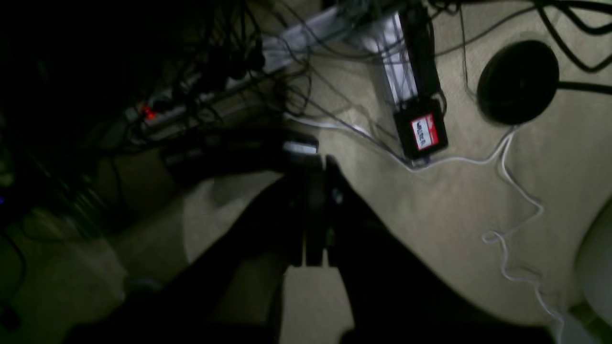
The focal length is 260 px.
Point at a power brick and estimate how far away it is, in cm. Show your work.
Position in the image: (420, 134)
Edges: (413, 98), (428, 155)
Size in the image = sqrt((428 - 413)**2 + (155 - 98)**2) = 59 px
Actual size ~ 13.3 cm
Depth = focal length * actual size / size in the image = 260 * 13.3 / 59 = 58.6 cm
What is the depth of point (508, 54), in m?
0.589
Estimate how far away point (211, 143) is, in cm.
59.2
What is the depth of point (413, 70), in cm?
54.3
